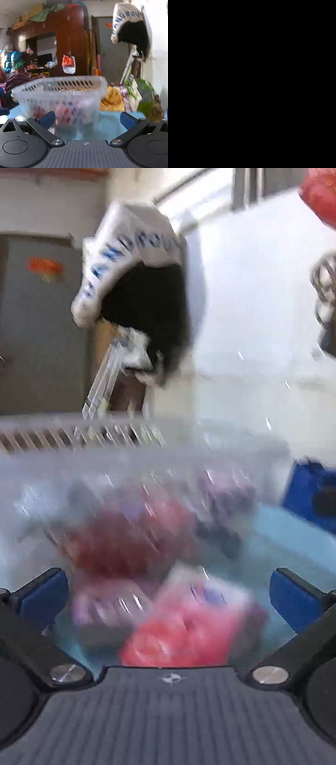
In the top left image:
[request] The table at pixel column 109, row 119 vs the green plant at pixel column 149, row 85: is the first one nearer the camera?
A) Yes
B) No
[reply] A
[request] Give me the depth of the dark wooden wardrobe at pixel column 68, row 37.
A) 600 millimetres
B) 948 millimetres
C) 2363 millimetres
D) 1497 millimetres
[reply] C
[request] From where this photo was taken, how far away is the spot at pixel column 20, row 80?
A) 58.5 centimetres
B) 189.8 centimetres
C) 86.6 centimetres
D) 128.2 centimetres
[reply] D
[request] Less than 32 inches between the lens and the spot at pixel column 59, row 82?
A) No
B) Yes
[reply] B
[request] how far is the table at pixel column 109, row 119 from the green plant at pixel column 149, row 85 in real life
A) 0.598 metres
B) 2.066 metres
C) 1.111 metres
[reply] A
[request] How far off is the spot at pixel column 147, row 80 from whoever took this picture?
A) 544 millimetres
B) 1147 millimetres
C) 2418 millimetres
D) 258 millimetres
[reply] B
